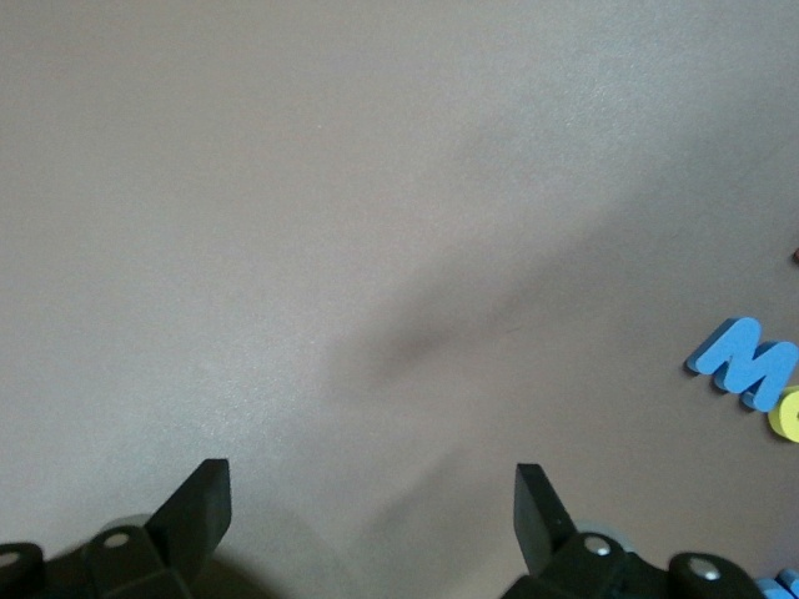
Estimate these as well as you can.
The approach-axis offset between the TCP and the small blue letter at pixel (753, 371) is 1.9 inches.
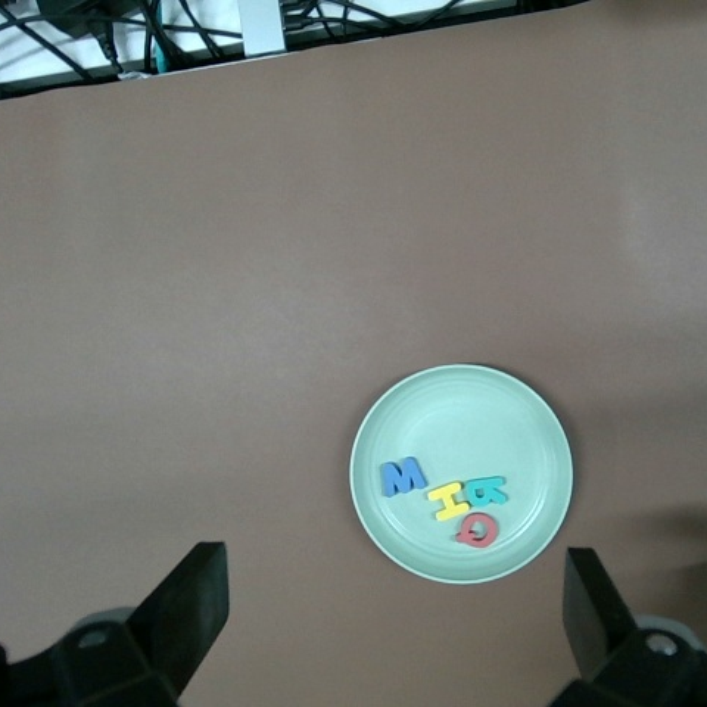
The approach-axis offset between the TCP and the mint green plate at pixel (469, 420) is 14.3 inches.
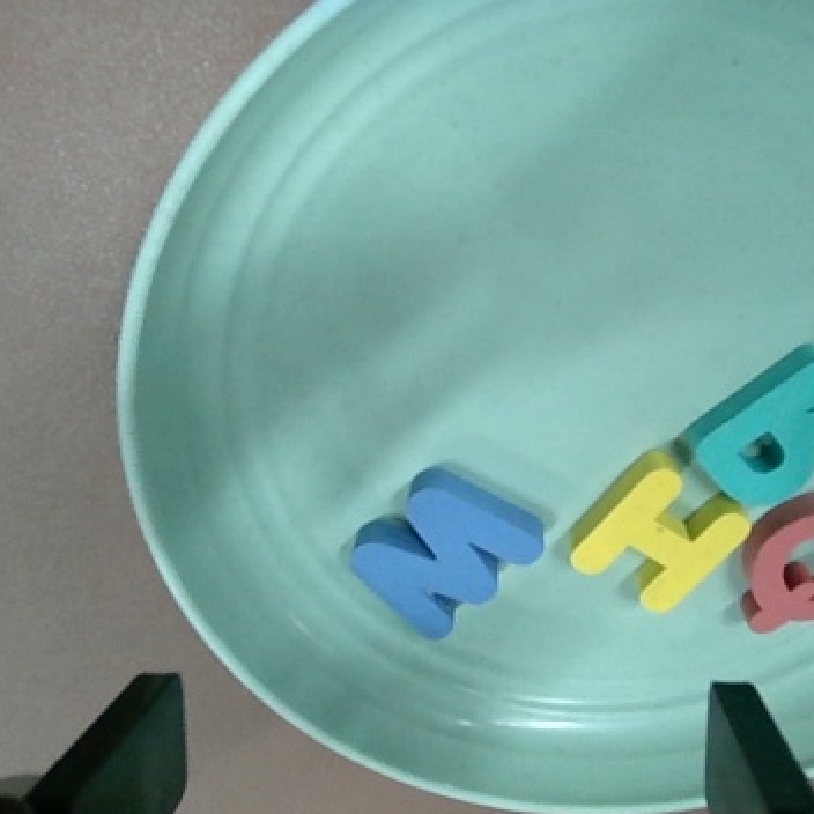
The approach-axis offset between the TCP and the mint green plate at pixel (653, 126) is 0.4 inches.
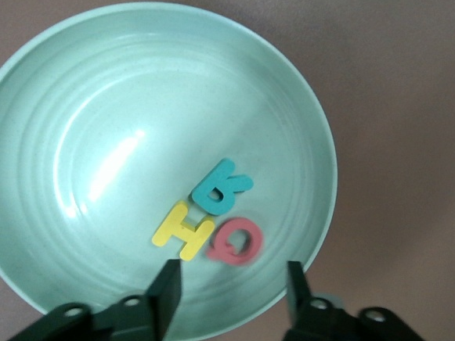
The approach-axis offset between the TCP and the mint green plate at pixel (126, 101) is 0.7 inches.
